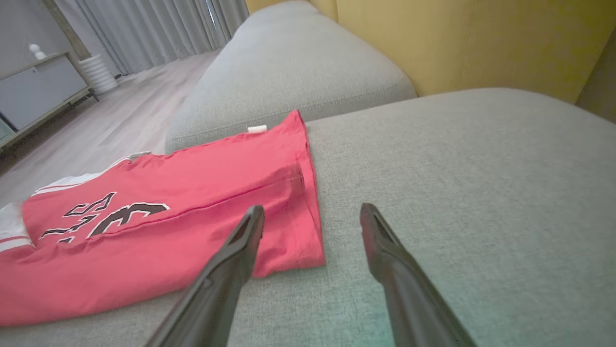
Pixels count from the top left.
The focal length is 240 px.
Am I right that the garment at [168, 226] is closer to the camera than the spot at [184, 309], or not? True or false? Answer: false
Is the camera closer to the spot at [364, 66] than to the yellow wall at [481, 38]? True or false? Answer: false
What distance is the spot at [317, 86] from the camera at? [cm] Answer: Maybe 47.2 cm.
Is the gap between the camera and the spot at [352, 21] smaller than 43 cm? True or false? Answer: false
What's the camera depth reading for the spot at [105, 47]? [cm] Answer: Roughly 286.6 cm from the viewpoint.
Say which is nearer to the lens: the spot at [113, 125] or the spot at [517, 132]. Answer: The spot at [517, 132] sits closer.
